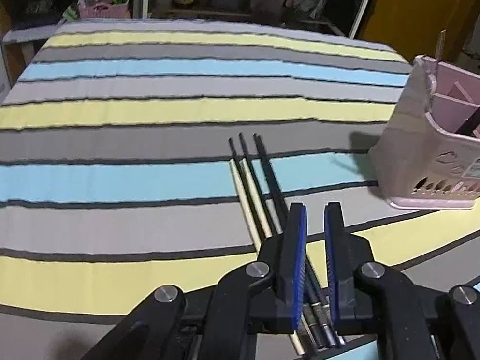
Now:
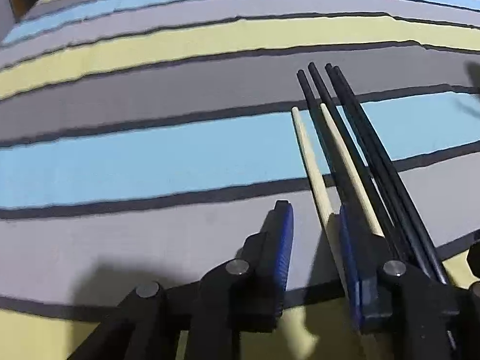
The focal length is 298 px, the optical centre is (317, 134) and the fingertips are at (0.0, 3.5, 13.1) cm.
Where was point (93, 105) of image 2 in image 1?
[114, 146]
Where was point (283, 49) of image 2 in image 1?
[229, 122]
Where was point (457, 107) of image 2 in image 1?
[332, 162]
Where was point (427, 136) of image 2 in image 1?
[306, 179]
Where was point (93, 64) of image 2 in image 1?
[109, 117]
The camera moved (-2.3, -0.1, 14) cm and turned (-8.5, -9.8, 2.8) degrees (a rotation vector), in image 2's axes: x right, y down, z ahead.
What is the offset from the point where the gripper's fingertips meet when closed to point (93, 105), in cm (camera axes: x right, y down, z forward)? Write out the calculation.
Match in image 1: (114, 146)
Lens distortion: large, but it has little effect on this depth
With the camera's turn undone = (114, 146) rotated by (8.5, 9.8, -2.8) degrees = (181, 110)
Disparity in x = 181 − 93 = 88 px
Pixels from centre = 181 − 317 = -136 px
Depth = (focal length × move right − pixels from centre × move ahead) ÷ disparity = (298 × (-2.3) − (-136) × 14) ÷ 88 = (-685.4 − (-1904)) ÷ 88 = 1218.6 ÷ 88 = 13.8 cm
Right of the camera ≈ -13.2 cm
Down from the camera ≈ -1.7 cm
From the fingertips = (right, down, depth) − fingertips = (-13.2, -1.7, 13.8) − (0.0, 3.5, 13.1) = (-13.2, -5.2, 0.7) cm
Between the fingers? no
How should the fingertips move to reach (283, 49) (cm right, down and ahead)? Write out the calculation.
Match in image 1: (229, 122)
Lens distortion: too large to triangulate
Depth by eye ≈ 20.5 cm
Right of the camera ≈ -2.4 cm
Down from the camera ≈ -6.0 cm
From the fingertips = (right, down, depth) − fingertips = (-2.4, -6.0, 20.5) − (0.0, 3.5, 13.1) = (-2.4, -9.5, 7.4) cm
Between the fingers? no
